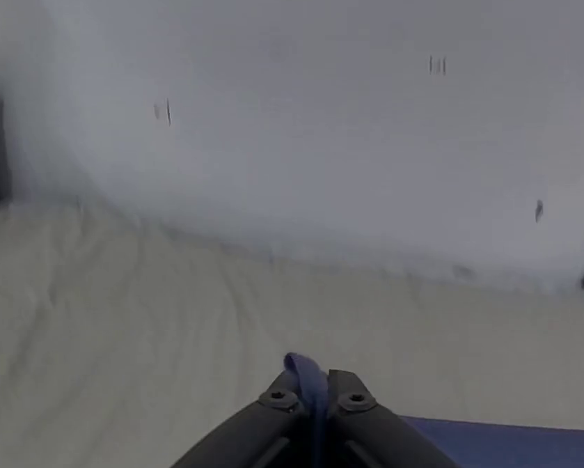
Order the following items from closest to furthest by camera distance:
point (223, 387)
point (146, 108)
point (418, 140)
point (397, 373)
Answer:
1. point (223, 387)
2. point (397, 373)
3. point (418, 140)
4. point (146, 108)

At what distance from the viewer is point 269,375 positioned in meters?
0.584

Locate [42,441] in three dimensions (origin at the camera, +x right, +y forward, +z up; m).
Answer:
(-0.326, 0.411, -0.274)

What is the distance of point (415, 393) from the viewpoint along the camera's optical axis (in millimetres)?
569

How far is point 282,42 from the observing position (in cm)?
81.0

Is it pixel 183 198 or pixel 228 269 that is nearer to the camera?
pixel 228 269

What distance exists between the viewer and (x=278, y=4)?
2.533ft

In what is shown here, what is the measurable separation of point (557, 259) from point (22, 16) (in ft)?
5.522

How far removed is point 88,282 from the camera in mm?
716

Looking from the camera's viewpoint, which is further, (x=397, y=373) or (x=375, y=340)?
(x=375, y=340)

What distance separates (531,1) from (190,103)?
83.6 cm

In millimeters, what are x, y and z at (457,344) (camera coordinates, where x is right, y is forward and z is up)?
(303, 679, -211)

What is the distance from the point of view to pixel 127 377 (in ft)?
1.763

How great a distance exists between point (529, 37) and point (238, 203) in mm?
809

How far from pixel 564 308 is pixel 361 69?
741 millimetres

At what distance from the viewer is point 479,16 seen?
2.297 ft

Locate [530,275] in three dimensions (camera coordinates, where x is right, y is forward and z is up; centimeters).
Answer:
(63.6, 93.5, -12.3)

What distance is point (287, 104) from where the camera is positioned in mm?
872

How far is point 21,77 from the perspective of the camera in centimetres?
97.0

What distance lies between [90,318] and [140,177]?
503 millimetres

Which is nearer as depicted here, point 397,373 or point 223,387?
point 223,387

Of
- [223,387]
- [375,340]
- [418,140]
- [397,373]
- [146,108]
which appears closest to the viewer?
[223,387]

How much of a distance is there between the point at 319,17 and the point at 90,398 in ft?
2.721
